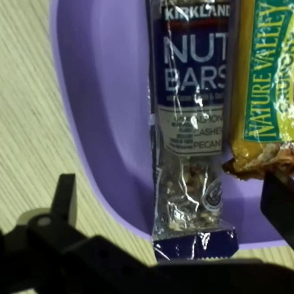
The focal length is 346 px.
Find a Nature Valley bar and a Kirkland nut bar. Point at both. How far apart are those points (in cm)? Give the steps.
Nature Valley bar: pixel (277, 74), depth ~ 15.2 cm
Kirkland nut bar: pixel (189, 89), depth ~ 15.9 cm
Gap across the image ~ 3.8 cm
Depth gap = 15.9 - 15.2 = 0.7 cm
Straight-line distance = sqrt(gap across the image**2 + depth gap**2) = sqrt(3.8**2 + 0.7**2) = 3.9 cm
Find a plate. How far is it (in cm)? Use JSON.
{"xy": [111, 103], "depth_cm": 19.5}
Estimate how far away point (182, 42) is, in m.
0.15
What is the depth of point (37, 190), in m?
0.23
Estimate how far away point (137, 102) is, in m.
0.19
